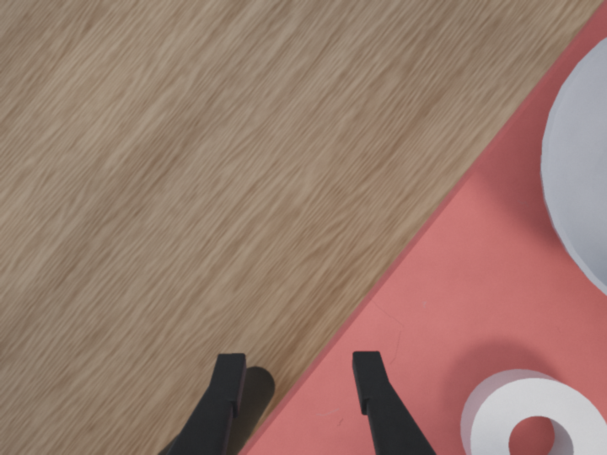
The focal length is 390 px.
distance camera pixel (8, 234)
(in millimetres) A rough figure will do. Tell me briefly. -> Roughly 996 millimetres.
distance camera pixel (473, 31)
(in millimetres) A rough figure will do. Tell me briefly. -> Roughly 913 millimetres.
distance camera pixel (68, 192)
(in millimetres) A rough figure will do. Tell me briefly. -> Roughly 989 millimetres.
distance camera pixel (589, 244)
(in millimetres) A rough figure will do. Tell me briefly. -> Roughly 217 millimetres.
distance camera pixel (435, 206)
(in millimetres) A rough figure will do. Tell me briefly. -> Roughly 882 millimetres.
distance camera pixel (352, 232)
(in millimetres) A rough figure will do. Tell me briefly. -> Roughly 897 millimetres.
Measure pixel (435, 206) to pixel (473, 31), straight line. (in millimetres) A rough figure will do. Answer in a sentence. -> The distance is about 423 millimetres.
